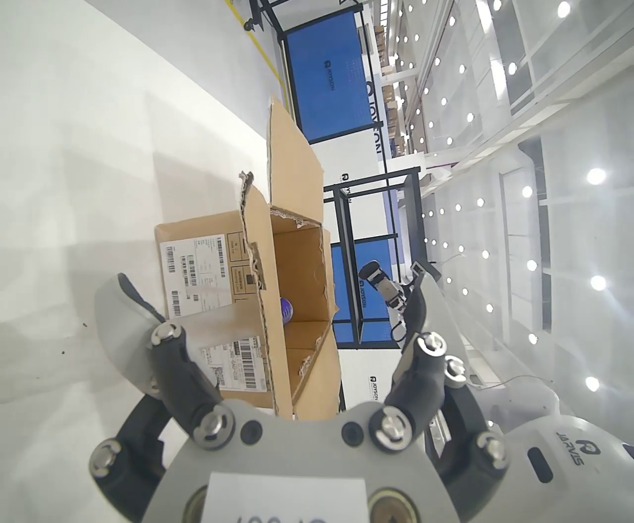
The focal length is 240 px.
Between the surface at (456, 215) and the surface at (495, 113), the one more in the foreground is the surface at (495, 113).
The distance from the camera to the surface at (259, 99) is 2.3 m.
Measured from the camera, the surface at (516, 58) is 3.5 m away.
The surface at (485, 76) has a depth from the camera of 4.0 m.
